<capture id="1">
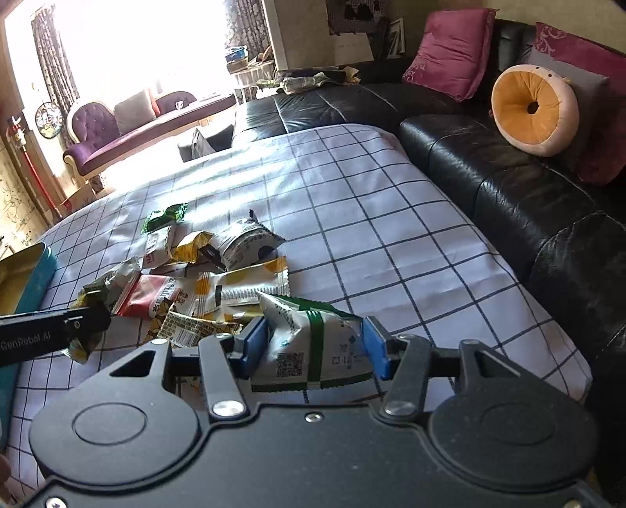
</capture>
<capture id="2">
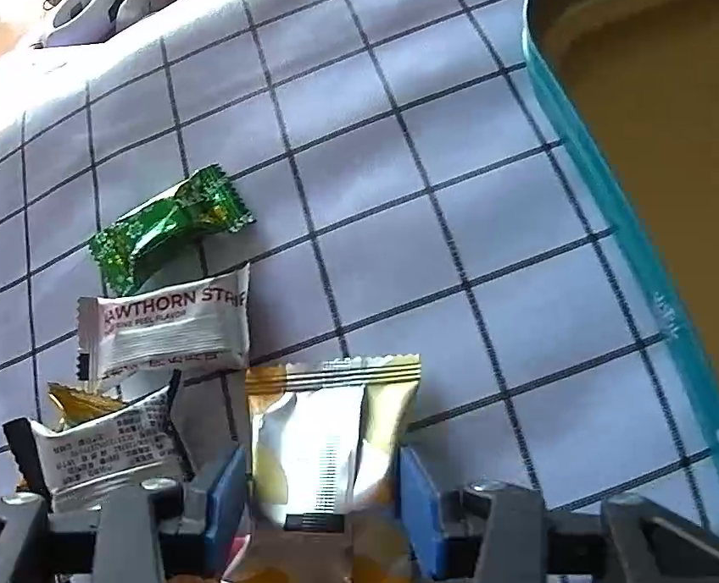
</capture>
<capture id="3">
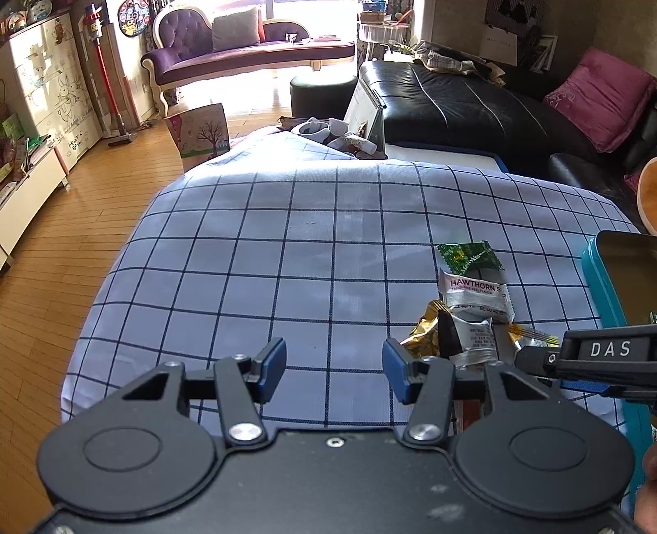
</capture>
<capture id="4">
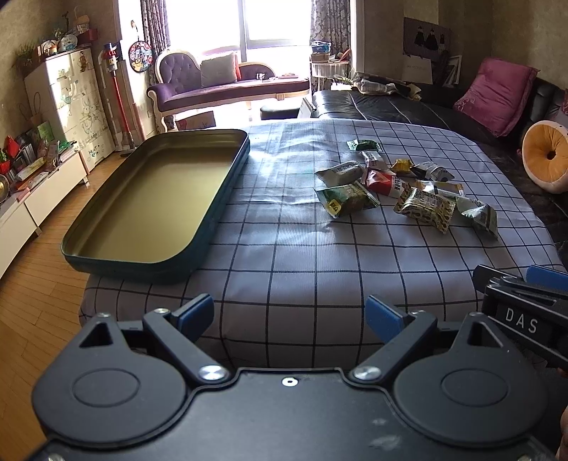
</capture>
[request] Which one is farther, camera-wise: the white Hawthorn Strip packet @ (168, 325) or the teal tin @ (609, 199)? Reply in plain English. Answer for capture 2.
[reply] Probably the white Hawthorn Strip packet.
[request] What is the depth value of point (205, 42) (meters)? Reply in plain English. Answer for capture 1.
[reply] Close to 2.04 metres.
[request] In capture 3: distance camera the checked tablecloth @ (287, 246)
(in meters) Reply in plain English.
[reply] Estimated at 0.26 metres.
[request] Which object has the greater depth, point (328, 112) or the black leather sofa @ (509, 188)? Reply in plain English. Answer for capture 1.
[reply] The farther one is point (328, 112).
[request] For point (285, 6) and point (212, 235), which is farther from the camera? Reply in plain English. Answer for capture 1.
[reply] Farther: point (285, 6)
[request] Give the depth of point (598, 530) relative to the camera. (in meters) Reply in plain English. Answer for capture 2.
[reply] 0.08 metres, roughly.
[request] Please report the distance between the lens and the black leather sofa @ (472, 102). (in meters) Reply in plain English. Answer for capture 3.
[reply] 1.10 metres or so.
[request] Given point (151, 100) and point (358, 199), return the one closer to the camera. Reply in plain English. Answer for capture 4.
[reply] That would be point (358, 199).
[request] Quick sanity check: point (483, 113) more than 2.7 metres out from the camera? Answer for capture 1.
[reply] nope
